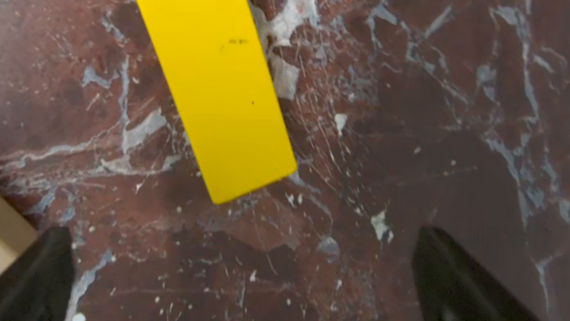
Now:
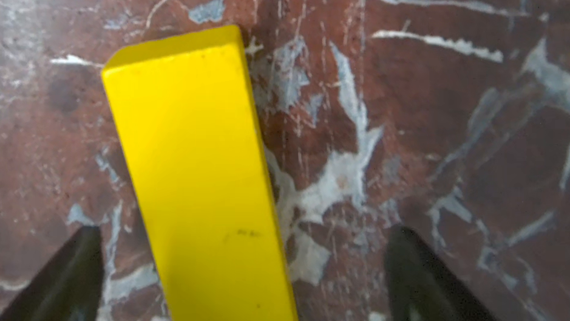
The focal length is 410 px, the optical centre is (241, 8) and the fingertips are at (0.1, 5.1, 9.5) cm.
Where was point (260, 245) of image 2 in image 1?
[247, 50]
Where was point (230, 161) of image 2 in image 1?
out of view
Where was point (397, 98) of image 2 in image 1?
out of view
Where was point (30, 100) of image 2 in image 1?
out of view
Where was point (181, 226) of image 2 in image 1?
[186, 43]
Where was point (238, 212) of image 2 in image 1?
[227, 24]
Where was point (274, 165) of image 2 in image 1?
out of view
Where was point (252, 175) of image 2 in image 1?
out of view
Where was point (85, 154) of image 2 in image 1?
[92, 19]
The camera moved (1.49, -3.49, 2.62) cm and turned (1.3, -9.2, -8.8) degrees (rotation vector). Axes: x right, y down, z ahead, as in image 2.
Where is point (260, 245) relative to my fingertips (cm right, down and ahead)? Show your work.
Match in image 1: (247, 50)
Lens distortion: small
With the camera's turn undone = (247, 50) rotated by (-1.3, 9.2, 8.8) degrees = (306, 66)
Shift in y = 66 - 245 = -179 px
Pixels from centre = 66 - 8 = 58 px
Depth = (focal length · move down - pixels from centre · move ahead) / shift = (410 · (-3.49) - 58 · 2.62) / (-179) = (-1430.9 - 151.96) / (-179) = -1582.86 / (-179) = 8.8 cm
Right of the camera ≈ 0.4 cm
Down from the camera ≈ 4.8 cm
From the fingertips = (right, down, depth) - fingertips = (0.4, 4.8, 8.8) - (0.1, 5.1, 9.5) = (0.3, -0.3, -0.7) cm
If I closed now, would that point be between the fingertips? yes
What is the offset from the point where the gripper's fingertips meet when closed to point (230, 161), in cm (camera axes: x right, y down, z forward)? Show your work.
Match in image 1: out of view, so can't triangulate
Depth ≈ 9.0 cm
Right of the camera ≈ -0.2 cm
Down from the camera ≈ 3.1 cm
From the fingertips = (right, down, depth) - fingertips = (-0.2, 3.1, 9.0) - (0.1, 5.1, 9.5) = (-0.3, -2.0, -0.5) cm
If I closed now, would that point be between the fingertips? no
